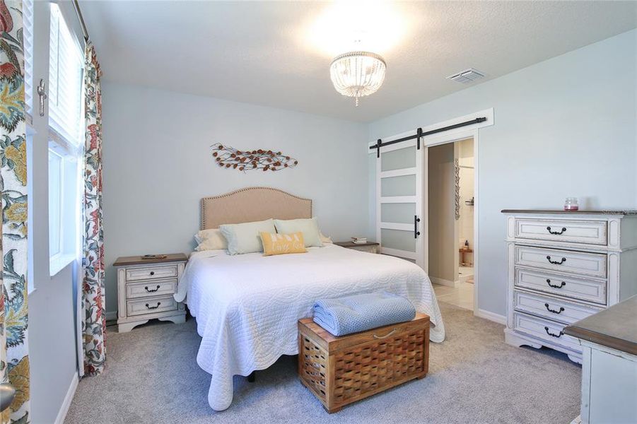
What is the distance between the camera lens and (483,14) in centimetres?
221

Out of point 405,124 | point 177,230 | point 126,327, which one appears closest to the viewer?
point 126,327

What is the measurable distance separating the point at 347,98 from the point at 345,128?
0.95 metres

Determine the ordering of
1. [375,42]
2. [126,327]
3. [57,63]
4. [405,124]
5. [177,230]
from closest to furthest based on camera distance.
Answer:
[57,63] < [375,42] < [126,327] < [177,230] < [405,124]

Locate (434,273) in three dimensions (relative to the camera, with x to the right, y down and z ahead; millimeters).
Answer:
(1811, 955, 5082)

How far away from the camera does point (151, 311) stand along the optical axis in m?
3.16

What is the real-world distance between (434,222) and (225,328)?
13.0ft

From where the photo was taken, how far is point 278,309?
2.07m

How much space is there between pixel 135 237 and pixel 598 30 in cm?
448

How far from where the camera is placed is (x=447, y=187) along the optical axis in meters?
4.96

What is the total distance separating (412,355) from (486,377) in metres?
0.55

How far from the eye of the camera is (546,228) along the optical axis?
2.53 meters

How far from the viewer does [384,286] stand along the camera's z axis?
2.51 metres

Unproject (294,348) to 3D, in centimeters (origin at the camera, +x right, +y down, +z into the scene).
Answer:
(-16, 89, 213)

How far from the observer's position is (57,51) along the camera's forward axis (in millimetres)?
1986

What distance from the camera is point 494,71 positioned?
3107mm

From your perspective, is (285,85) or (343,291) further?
(285,85)

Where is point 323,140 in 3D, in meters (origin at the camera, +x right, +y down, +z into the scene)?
(0.07, -1.02, 4.64)

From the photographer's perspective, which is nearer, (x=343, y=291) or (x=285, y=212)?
(x=343, y=291)

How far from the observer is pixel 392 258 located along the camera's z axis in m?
2.95

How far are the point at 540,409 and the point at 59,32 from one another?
366 centimetres

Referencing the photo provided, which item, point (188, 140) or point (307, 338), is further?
point (188, 140)

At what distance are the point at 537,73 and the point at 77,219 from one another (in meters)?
4.01
